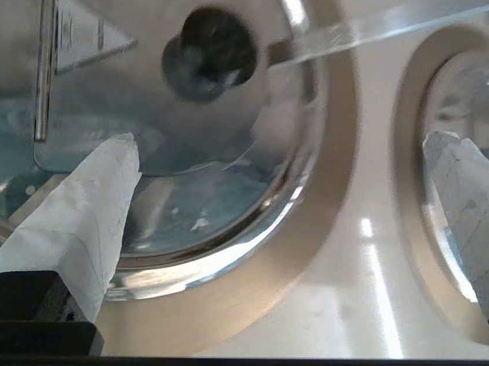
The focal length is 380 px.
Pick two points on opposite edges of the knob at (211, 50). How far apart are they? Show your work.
Real size ≈ 5.5 cm
Endpoints: (165, 79), (247, 29)
Size in pixels = √((247 − 165)² + (79 − 29)²) = 96 px
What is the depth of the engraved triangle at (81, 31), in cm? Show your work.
Real size ≈ 3.3 cm
Endpoints: (56, 31), (122, 32)
Size in pixels = √((122 − 56)² + (32 − 31)²) = 66 px
Distance = focal length × real size ÷ size in pixels = 380 × 3.3 ÷ 66 = 19.0 cm
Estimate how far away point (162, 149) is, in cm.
21.2
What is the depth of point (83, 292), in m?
0.088
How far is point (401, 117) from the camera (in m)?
0.332
